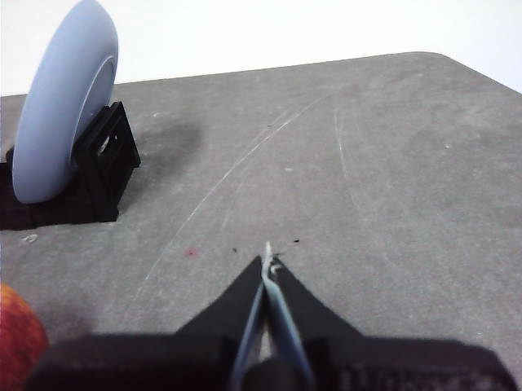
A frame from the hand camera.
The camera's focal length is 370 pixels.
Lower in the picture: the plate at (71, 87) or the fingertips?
The fingertips.
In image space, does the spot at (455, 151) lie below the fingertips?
No.
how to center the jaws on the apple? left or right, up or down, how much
Left: 13.1 centimeters and down: 7.4 centimeters.
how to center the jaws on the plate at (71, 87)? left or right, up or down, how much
Left: 14.6 centimeters and up: 4.7 centimeters.
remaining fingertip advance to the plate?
17.1 centimeters.
